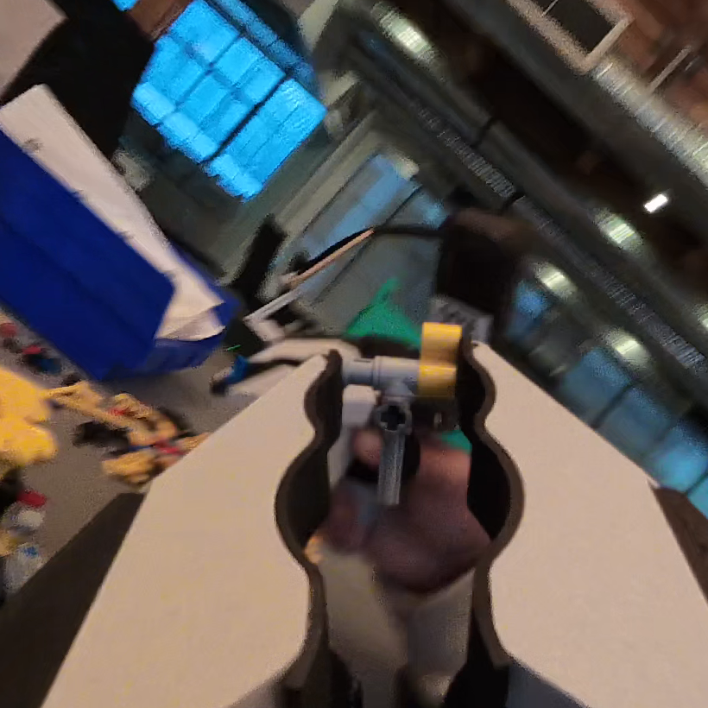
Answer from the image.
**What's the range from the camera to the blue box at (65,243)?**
54.3 centimetres.

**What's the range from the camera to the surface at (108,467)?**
43.0 centimetres.

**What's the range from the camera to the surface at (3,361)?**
46.1 centimetres.

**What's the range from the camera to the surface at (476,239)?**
35.9 centimetres.

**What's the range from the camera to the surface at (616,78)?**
355.9 centimetres.

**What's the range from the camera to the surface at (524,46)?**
381.9 centimetres.

